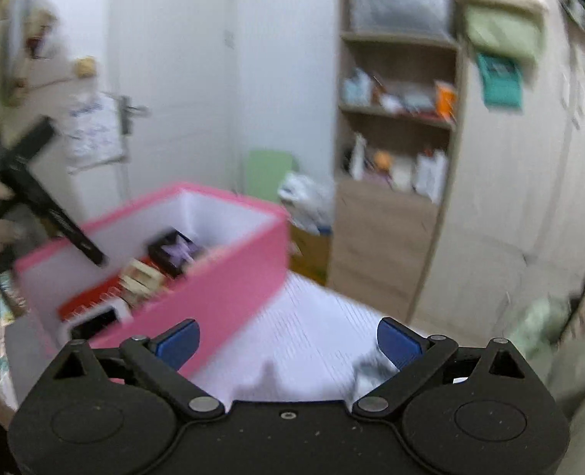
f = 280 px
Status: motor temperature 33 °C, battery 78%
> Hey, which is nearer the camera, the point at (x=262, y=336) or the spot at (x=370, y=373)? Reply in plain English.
It's the spot at (x=370, y=373).
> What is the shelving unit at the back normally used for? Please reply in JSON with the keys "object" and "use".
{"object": "shelving unit", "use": "storing and displaying items"}
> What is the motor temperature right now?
33 °C
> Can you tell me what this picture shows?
A black two-fingered gripper is in front of a white surface with an open pink box holding several items, and shelves and pale doors are blurred in the background.
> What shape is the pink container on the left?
A rectangular, open-topped box.
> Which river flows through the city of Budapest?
The Danube flows through Budapest.
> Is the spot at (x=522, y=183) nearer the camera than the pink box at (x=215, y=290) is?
no
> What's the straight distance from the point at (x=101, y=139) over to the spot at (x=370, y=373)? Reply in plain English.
It's about 139.4 cm.
